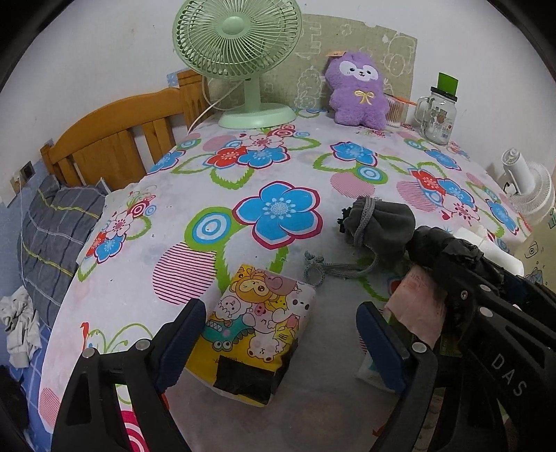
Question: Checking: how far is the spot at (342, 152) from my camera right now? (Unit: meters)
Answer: 0.29 meters

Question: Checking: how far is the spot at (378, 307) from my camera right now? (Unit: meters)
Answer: 0.13 meters

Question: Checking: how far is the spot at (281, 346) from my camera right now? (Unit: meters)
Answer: 0.10 meters

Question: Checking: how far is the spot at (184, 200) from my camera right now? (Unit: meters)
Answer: 0.22 meters

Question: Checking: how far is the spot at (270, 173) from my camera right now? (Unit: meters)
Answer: 0.25 meters

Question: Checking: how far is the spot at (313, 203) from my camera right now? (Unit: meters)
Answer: 0.21 meters

